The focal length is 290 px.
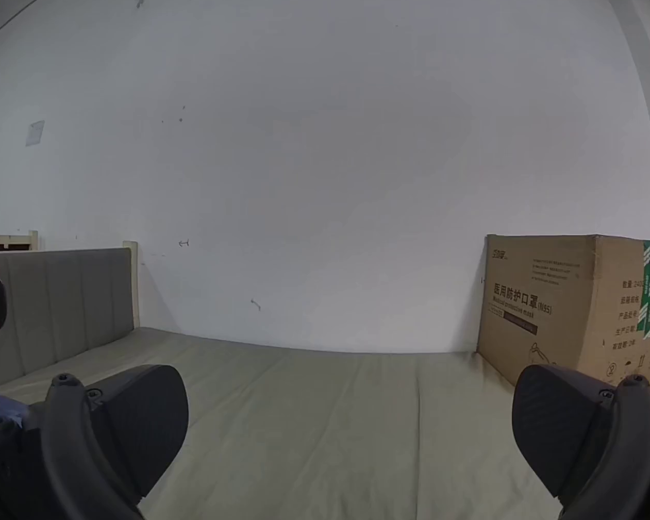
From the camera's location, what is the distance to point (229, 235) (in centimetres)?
115.0

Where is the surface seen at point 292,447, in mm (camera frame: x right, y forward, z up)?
(-77, 554, -405)

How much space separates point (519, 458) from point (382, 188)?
0.99 meters

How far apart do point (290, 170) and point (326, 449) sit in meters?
0.95

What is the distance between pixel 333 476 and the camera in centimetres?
46.8

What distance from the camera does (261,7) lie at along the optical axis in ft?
3.47

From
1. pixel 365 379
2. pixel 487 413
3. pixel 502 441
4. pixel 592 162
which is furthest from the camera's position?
pixel 592 162

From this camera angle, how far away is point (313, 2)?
1042 millimetres

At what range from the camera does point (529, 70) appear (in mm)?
991

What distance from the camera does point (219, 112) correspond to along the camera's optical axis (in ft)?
3.65

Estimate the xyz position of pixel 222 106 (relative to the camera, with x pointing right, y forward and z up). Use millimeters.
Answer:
(-457, 1109, 654)

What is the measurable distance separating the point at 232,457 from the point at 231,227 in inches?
33.93

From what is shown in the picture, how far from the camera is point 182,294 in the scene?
1183 millimetres

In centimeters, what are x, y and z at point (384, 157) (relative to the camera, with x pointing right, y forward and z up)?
(23.3, 109.0, 40.4)

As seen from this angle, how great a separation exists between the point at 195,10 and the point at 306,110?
0.95m

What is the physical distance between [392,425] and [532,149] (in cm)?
125.4

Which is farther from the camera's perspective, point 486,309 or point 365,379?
point 486,309

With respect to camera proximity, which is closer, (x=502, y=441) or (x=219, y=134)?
(x=502, y=441)

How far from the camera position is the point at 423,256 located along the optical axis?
1.11m

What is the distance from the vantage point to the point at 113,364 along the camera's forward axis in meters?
0.78

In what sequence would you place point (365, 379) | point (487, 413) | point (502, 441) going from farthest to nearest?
point (365, 379) → point (487, 413) → point (502, 441)

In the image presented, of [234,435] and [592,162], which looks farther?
[592,162]

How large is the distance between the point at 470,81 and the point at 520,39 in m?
0.48
